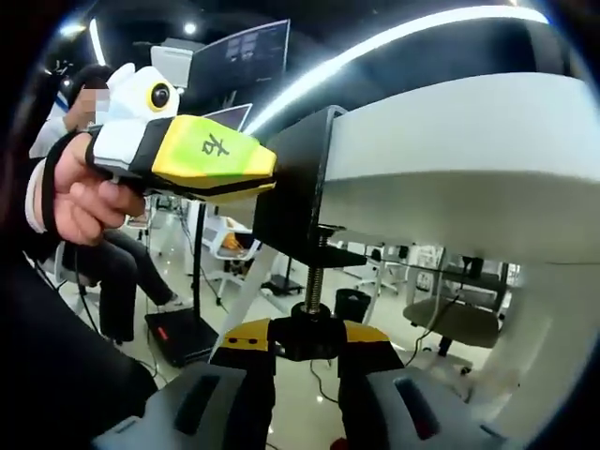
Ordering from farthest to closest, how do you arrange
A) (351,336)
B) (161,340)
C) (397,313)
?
(397,313) > (161,340) > (351,336)

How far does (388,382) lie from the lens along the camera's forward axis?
0.154ft

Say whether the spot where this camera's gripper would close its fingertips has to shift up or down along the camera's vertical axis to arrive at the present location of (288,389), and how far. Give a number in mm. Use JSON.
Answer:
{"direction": "down", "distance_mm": 647}

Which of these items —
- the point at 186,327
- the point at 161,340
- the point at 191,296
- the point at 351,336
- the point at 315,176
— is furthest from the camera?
the point at 191,296

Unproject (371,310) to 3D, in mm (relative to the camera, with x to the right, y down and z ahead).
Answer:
(434, 582, 1219)

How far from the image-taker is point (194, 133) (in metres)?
0.061

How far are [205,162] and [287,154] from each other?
3.3 centimetres

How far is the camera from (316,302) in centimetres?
9.2

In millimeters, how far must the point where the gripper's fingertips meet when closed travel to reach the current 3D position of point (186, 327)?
1034

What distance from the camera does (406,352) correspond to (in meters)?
0.963

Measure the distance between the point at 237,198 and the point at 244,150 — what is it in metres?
0.029

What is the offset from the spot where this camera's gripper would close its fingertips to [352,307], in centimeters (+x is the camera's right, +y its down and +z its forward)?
(29.4, 51.9, 114.8)

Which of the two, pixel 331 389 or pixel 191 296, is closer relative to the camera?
pixel 331 389

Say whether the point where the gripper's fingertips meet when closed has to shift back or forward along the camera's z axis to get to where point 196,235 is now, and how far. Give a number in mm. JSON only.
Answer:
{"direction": "forward", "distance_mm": 673}

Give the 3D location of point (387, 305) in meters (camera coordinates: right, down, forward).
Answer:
(0.871, 0.872, 1.928)

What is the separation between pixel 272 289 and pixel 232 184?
6.190 ft

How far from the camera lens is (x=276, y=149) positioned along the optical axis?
87mm

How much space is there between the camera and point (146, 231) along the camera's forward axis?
1.723 meters

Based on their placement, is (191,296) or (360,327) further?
(191,296)

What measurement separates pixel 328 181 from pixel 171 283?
184.3cm

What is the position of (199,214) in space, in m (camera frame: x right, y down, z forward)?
(-0.489, -0.052, 0.795)

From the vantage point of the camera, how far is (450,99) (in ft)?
0.095

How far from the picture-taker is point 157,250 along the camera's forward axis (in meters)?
1.992

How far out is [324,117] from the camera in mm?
61

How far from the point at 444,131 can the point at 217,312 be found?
1462 millimetres

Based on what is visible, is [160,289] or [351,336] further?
[160,289]
